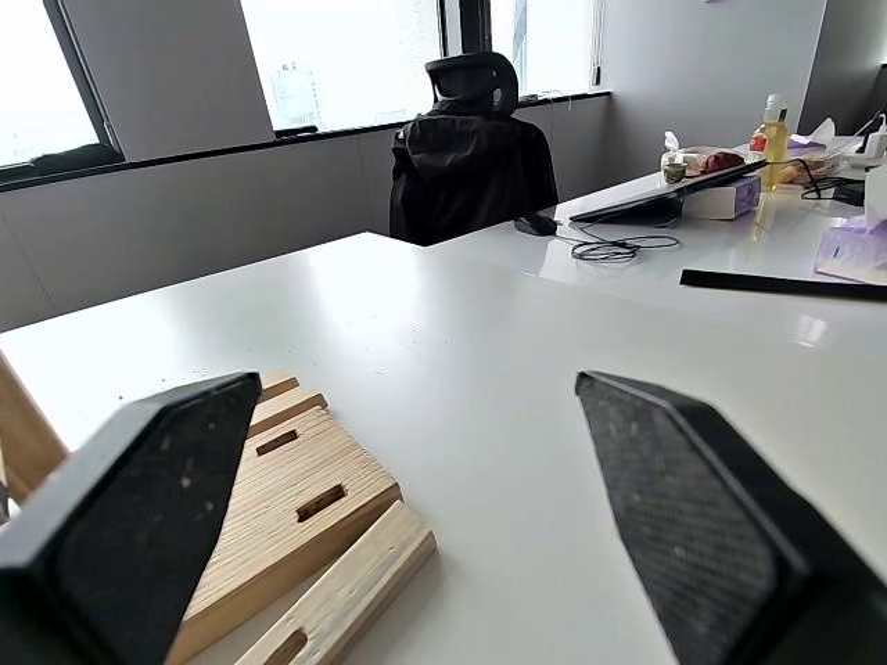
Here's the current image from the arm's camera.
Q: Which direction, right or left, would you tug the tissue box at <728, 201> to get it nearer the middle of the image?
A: Left.
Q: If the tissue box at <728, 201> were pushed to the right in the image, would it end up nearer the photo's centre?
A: No.
